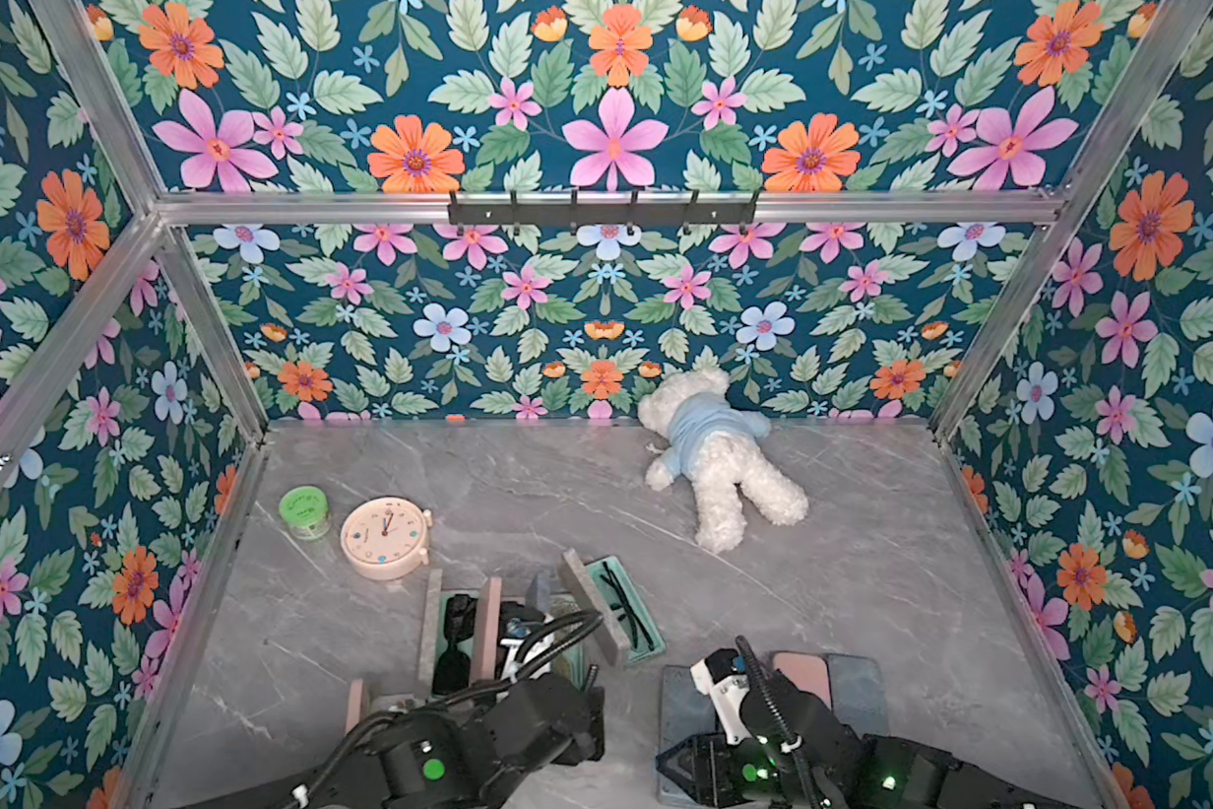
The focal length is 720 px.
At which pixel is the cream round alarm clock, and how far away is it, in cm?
(384, 537), 104.7 cm
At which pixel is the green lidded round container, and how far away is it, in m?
(304, 509), 1.051 m
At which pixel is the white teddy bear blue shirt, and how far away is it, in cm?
(704, 434), 108.2 cm
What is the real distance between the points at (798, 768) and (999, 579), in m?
0.68
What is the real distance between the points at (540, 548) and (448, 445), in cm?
26.4
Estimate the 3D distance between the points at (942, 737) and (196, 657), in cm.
97.2
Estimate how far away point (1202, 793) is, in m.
0.78
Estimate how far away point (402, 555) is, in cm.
102.4
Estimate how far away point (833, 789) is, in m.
0.59
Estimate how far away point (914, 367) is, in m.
1.17
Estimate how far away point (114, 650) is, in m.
0.90
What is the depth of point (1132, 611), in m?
0.88
